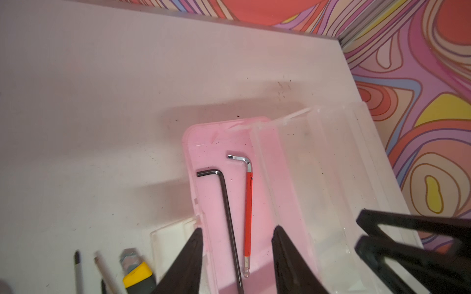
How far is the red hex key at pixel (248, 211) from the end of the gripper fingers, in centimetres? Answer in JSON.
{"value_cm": 20.5}
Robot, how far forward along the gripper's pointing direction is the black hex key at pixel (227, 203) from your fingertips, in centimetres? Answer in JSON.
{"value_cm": 14.5}
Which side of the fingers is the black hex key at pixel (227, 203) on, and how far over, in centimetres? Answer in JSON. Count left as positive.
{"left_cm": 1.4}
